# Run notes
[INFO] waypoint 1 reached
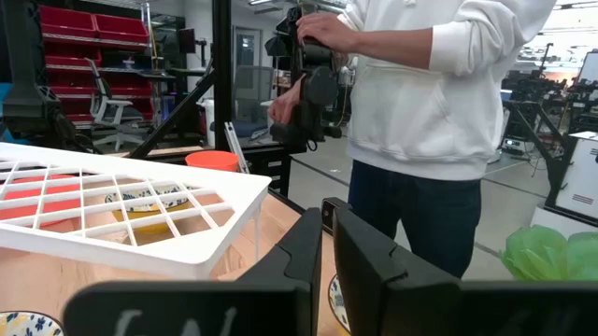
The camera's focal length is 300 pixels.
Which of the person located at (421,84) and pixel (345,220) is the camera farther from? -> The person located at (421,84).
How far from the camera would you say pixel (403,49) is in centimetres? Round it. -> 54 cm.
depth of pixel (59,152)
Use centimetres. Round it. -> 31 cm.
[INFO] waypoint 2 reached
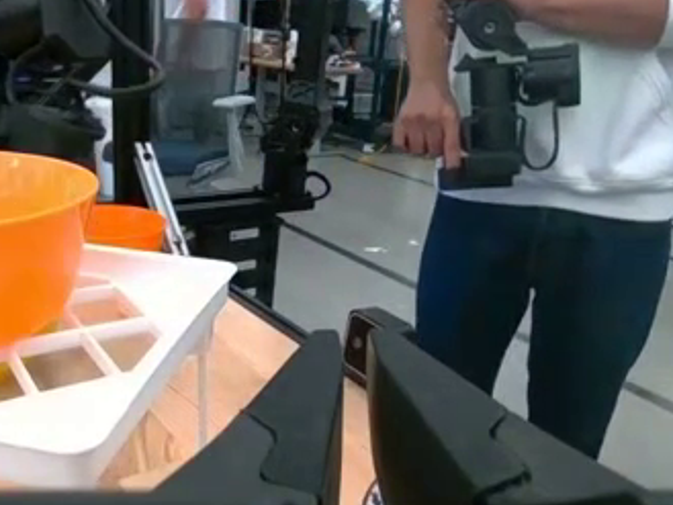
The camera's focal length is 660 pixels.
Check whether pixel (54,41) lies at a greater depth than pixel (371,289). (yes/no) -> No.
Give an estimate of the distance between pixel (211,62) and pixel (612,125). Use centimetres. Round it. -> 251 cm.
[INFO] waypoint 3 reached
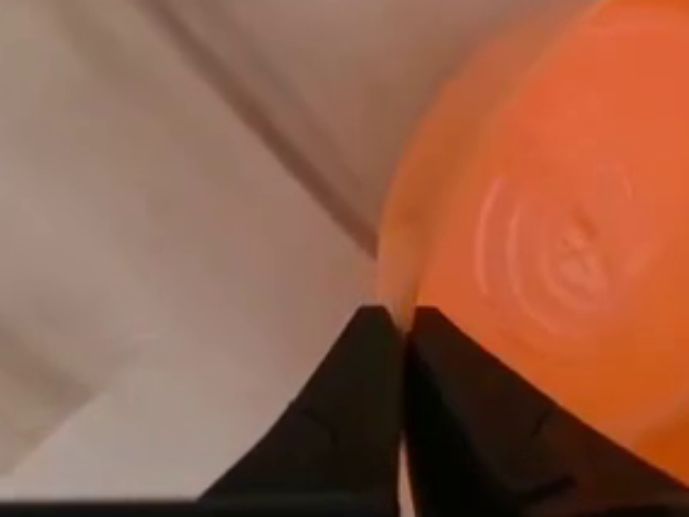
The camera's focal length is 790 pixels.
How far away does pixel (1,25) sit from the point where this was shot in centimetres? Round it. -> 14 cm.
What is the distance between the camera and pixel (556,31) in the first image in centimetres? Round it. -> 388 cm.
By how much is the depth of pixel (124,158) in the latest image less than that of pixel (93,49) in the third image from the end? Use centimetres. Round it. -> 325 cm.
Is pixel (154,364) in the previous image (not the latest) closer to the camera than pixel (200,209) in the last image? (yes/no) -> No.
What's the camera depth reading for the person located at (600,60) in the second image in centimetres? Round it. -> 76 cm.
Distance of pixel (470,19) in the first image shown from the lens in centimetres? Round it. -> 50 cm.
